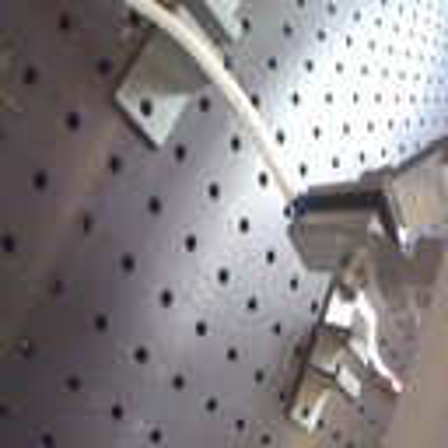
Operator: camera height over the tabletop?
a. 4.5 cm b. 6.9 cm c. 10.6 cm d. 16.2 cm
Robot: d. 16.2 cm
